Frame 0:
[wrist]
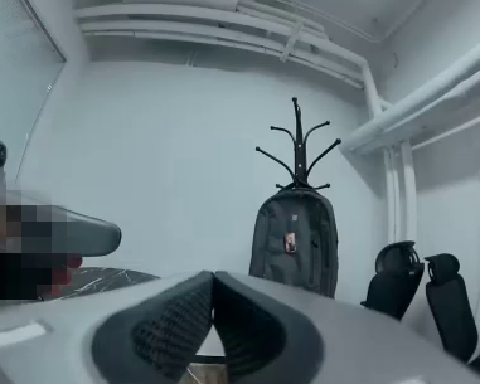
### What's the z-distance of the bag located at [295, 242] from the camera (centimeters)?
69 centimetres

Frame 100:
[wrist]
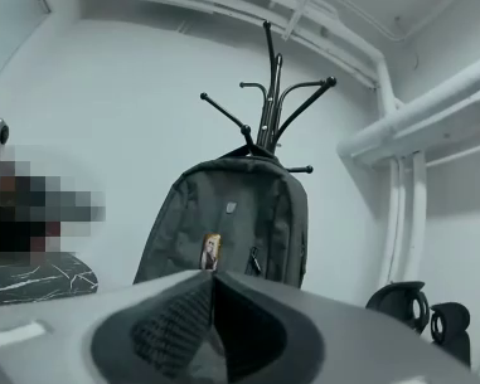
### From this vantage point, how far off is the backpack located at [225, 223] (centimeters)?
37 centimetres

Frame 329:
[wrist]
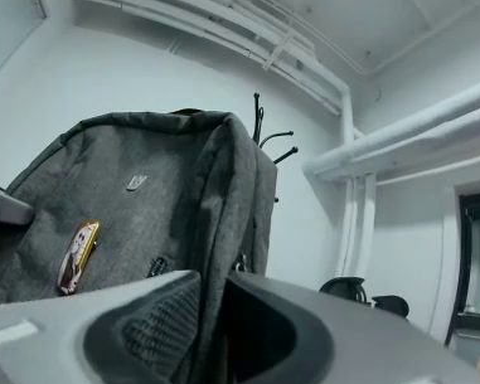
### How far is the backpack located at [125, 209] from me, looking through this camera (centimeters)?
15 centimetres

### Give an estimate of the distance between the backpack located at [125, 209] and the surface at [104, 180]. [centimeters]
5 centimetres

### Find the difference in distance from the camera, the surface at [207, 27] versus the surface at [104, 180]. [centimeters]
107 centimetres

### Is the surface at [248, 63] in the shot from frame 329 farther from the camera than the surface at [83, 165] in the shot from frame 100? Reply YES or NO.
YES

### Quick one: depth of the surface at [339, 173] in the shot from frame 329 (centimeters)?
168 centimetres

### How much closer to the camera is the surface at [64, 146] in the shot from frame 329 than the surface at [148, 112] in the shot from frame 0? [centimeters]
124 centimetres

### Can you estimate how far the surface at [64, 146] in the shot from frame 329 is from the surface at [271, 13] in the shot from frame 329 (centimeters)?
205 centimetres

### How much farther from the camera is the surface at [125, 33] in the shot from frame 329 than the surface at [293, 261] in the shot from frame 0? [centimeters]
55 centimetres

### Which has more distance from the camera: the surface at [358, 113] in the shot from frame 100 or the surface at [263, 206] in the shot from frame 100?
the surface at [358, 113] in the shot from frame 100

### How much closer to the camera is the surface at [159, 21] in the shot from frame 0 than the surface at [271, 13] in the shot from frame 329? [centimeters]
18 centimetres

